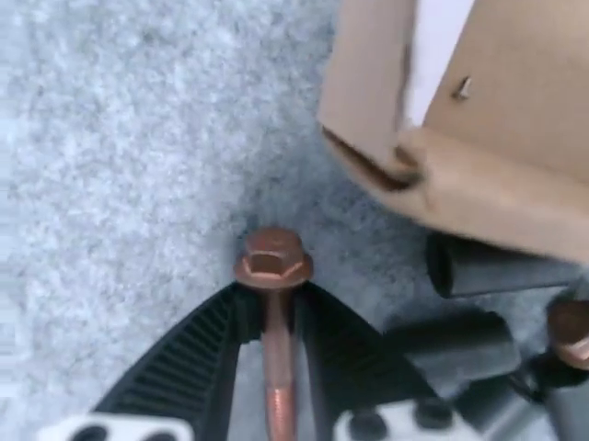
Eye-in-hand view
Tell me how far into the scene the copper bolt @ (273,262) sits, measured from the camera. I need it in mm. 102 mm
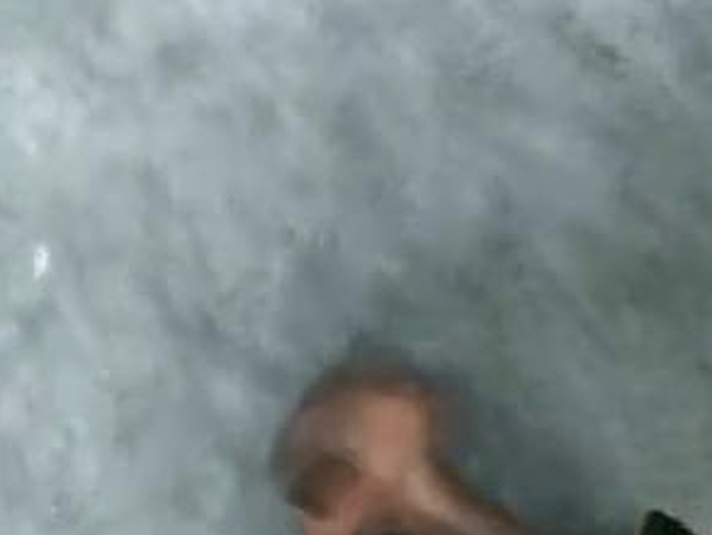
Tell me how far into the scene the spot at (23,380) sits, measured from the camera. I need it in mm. 119 mm
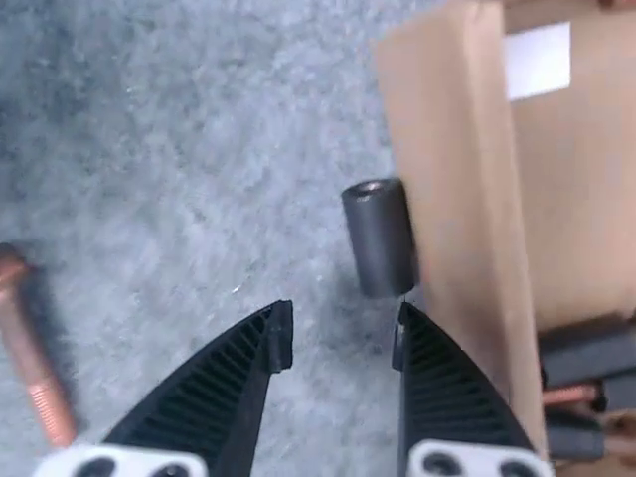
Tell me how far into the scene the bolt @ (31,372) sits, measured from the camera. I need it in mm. 146 mm
